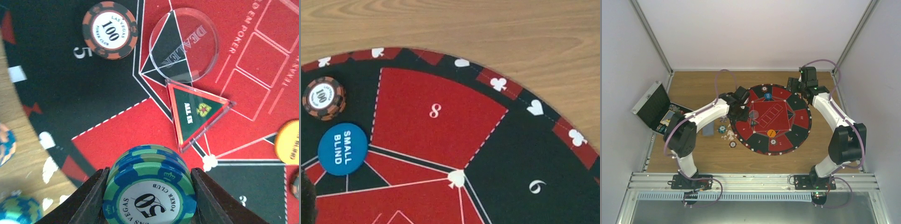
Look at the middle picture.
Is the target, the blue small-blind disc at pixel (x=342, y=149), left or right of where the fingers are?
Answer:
left
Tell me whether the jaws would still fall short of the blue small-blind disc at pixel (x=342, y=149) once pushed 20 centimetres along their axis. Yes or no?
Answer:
no
